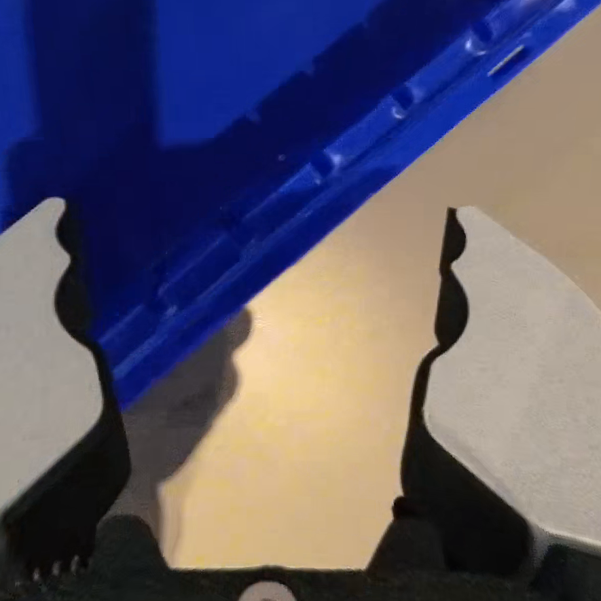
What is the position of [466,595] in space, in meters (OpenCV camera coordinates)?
(0.015, 0.026, 0.054)

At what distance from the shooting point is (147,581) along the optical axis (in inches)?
2.11

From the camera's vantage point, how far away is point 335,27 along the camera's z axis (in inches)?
9.37

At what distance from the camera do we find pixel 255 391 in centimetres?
26.6

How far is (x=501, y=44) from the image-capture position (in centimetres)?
15.8

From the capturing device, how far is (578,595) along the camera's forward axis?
0.059m

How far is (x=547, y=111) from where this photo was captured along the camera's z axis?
0.266 metres

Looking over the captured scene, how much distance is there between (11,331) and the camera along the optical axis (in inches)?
3.27

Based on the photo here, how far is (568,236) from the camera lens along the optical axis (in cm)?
28.1

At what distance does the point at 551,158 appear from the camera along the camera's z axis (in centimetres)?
27.2
